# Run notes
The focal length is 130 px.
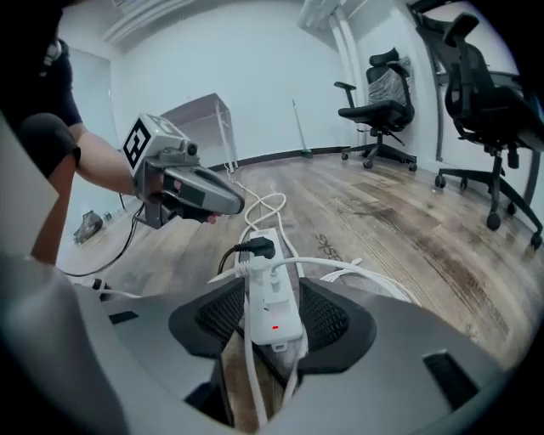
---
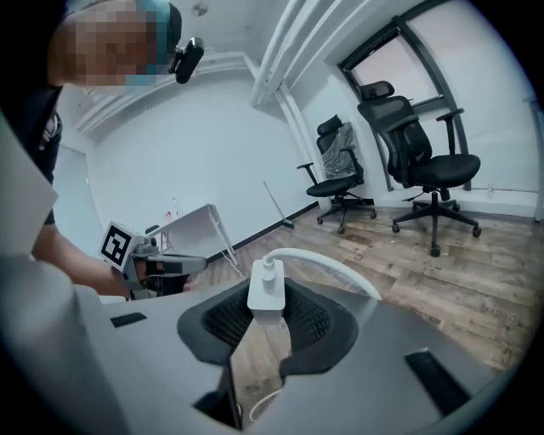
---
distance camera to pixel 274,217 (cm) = 206.4
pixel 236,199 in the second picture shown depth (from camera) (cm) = 183.1
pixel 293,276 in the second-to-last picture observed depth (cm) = 20.1
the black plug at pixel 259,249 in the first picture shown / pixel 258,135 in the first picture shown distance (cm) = 171.8
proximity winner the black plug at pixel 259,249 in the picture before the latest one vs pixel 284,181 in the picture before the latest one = black plug at pixel 259,249 in the picture before the latest one
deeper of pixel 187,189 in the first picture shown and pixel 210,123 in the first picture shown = pixel 210,123 in the first picture shown
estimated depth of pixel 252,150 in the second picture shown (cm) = 185.0
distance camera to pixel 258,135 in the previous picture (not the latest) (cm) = 151.5
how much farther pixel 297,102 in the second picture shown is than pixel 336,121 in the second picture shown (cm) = 38.6
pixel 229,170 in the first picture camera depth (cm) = 151.3
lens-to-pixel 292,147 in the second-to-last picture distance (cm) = 163.0
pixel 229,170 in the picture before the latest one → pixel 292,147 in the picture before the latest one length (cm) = 91.0
